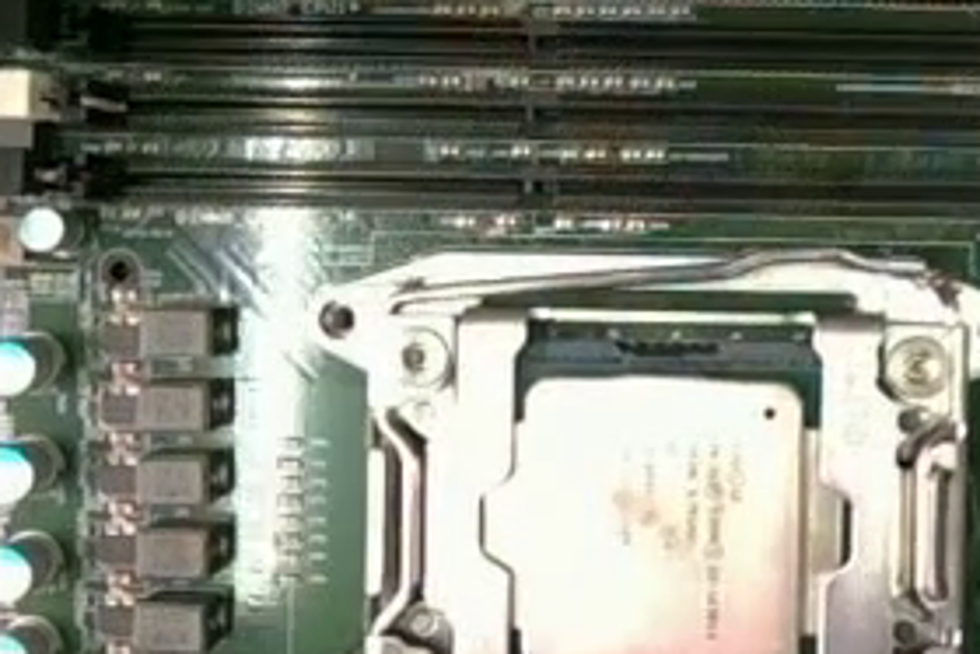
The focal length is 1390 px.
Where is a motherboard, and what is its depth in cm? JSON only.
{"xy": [334, 393], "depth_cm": 19.8}
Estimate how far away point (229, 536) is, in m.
0.198
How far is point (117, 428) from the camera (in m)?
0.199
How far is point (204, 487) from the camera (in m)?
0.192
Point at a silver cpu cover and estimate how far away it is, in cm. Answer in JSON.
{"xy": [698, 519], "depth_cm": 19.0}
